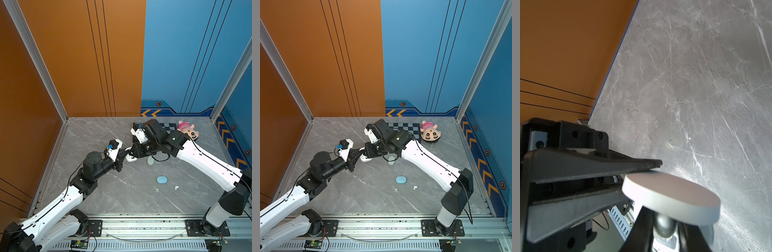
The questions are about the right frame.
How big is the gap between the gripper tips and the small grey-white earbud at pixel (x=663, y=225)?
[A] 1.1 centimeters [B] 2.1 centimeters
B
